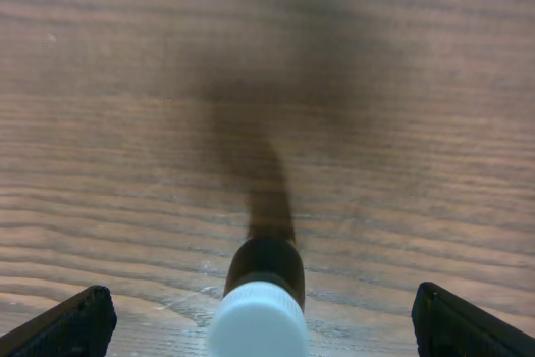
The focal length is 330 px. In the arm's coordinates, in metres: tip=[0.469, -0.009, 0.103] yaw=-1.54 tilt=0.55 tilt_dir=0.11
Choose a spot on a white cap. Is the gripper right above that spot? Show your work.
White cap: pixel (258, 327)
Going straight down, the gripper lands at: (252, 301)
Error right in the image ≈ 0.003 m
Error up in the image ≈ -0.007 m
Image right, in the arm's axes = (cos(yaw), sin(yaw)) = (cos(-1.54), sin(-1.54)) = (0.031, -1.000)
Image up, in the arm's axes = (-sin(yaw), cos(yaw)) = (1.000, 0.031)
Move = error right * image right + error up * image up = 0.003 * (0.031, -1.000) + (-0.007) * (1.000, 0.031) = (-0.007, -0.003) m
Target = tip + move = (0.469, -0.009) + (-0.007, -0.003) = (0.462, -0.012) m
Distance to move = sqrt((-0.007)^2 + (-0.003)^2) = 0.008 m
Lined up (within 0.02 m)? 0.008 < 0.02, so yes
